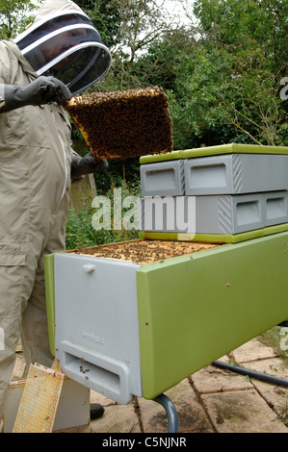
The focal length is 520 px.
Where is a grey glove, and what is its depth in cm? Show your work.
Position in the image: (36, 93)
Endpoints: (4, 97), (68, 89)
Apparent size = √((68 − 4)² + (97 − 89)²) = 64 px
Actual size ≈ 22.4 cm
Distance = focal length × actual size / apparent size = 520 × 22.4 / 64 = 182.0 cm
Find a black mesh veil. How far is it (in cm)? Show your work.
Position in the image: (66, 50)
Endpoints: (23, 33), (109, 67)
Apparent size = √((109 − 23)² + (67 − 33)²) = 92 px
Actual size ≈ 37.3 cm
Distance = focal length × actual size / apparent size = 520 × 37.3 / 92 = 210.8 cm
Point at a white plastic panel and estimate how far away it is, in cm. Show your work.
Position in the image: (98, 324)
Endpoints: (85, 257), (114, 399)
Apparent size = √((114 − 85)² + (399 − 257)²) = 145 px
Actual size ≈ 49.7 cm
Distance = focal length × actual size / apparent size = 520 × 49.7 / 145 = 178.2 cm
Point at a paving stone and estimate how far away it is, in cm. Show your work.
Position in the image: (183, 409)
Endpoints: (141, 413), (204, 412)
Apparent size = √((204 − 141)² + (413 − 412)²) = 63 px
Actual size ≈ 29.3 cm
Distance = focal length × actual size / apparent size = 520 × 29.3 / 63 = 241.8 cm
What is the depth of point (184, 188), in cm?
216.3
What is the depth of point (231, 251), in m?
1.911
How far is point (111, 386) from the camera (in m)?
1.752
